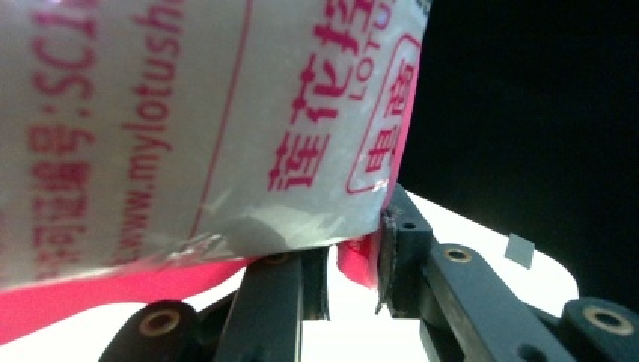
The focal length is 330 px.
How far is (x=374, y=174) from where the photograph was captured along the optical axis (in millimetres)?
70

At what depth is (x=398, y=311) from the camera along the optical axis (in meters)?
0.081

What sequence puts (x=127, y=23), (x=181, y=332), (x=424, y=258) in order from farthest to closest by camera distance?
(x=424, y=258) > (x=181, y=332) > (x=127, y=23)

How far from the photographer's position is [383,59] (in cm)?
5.6

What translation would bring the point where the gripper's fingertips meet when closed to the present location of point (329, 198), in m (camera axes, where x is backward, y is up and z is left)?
(0.047, 0.004, 0.008)

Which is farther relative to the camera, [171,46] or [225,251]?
[225,251]

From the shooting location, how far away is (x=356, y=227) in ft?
0.248

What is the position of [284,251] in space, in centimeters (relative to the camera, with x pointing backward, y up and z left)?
(-6.9, -1.5, 0.8)

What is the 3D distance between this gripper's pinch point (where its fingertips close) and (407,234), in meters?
0.041

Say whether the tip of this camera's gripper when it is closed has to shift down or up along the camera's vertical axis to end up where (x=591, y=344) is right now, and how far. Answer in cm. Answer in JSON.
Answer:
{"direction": "down", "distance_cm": 1.9}

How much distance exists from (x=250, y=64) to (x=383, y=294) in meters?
0.063

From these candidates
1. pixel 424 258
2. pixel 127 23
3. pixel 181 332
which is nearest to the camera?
pixel 127 23

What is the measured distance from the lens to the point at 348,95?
5.5 cm

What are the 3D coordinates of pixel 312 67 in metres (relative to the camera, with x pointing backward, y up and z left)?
(-0.049, 0.017, 0.001)

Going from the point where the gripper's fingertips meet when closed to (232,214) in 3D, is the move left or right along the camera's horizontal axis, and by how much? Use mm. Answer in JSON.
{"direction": "left", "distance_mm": 25}

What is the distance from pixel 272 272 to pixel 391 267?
0.028 metres

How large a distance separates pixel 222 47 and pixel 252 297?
0.043 m

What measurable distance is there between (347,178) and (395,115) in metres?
0.016

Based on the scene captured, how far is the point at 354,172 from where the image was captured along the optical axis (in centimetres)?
6.6

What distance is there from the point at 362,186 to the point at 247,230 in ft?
0.083

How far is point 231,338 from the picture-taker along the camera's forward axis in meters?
0.052

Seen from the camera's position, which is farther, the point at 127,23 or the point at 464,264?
the point at 464,264

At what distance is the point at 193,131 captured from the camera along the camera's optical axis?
0.045 m

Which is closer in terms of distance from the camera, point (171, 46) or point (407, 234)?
point (171, 46)

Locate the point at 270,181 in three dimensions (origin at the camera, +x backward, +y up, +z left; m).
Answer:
(-0.057, 0.000, 0.009)

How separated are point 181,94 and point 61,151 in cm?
1.6

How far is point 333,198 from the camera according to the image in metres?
0.067
